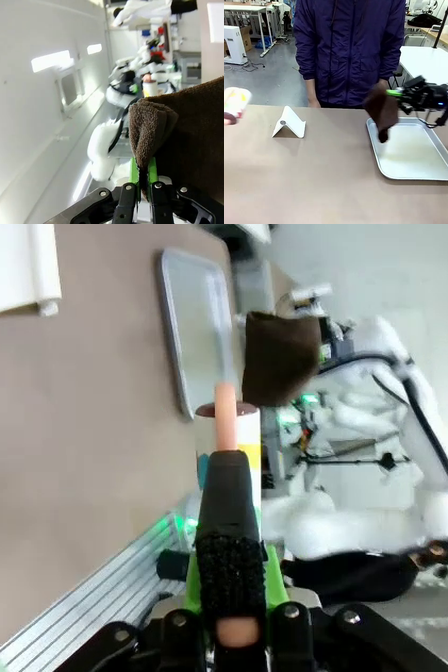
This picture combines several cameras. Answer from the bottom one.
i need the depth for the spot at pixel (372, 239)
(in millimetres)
3217
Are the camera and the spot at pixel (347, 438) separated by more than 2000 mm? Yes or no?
yes
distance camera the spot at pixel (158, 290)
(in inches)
27.4
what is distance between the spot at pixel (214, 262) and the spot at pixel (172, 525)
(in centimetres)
71.5
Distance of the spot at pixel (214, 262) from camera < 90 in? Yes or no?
yes
